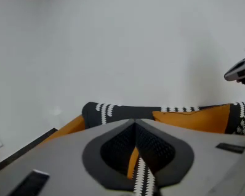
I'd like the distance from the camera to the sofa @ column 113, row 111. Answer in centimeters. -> 84.9 cm
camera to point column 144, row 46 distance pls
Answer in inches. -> 23.1 in
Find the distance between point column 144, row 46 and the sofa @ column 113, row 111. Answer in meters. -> 0.612 m
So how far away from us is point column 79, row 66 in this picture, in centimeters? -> 84.8 cm
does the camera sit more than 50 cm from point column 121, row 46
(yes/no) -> yes
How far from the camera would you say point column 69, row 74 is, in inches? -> 36.7 in
